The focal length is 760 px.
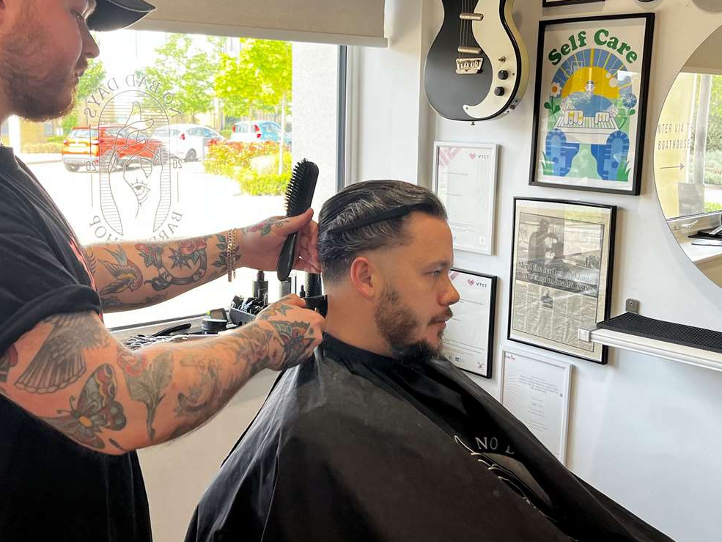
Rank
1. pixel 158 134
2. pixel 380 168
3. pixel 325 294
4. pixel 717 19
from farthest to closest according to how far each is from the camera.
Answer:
pixel 380 168 → pixel 158 134 → pixel 717 19 → pixel 325 294

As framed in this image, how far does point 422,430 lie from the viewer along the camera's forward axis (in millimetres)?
1297

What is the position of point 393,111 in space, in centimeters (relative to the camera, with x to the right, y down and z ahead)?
(12, -58, 274)

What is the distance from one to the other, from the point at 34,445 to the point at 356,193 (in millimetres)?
709

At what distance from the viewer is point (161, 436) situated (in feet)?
2.94

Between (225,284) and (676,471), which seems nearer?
(676,471)

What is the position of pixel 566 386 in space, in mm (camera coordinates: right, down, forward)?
(633, 355, 2417)

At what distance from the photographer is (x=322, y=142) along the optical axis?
2866mm

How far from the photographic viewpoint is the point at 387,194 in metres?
1.39

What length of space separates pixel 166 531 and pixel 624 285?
1.50 metres

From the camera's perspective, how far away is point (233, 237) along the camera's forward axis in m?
1.46

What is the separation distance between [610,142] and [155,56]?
1.36m

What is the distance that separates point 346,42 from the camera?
101 inches

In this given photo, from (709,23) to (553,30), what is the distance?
448 mm

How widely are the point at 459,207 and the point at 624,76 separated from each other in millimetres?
709

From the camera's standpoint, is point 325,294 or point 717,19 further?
point 717,19

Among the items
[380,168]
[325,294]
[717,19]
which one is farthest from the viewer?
[380,168]

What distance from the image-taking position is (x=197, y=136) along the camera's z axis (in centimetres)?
242

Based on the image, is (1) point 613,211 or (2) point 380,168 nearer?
(1) point 613,211

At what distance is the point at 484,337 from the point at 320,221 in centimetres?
132

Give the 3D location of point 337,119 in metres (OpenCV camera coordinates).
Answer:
(-0.09, -0.57, 2.88)

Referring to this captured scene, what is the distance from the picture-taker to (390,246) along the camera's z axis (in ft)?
4.54

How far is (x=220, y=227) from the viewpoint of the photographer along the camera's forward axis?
253 cm
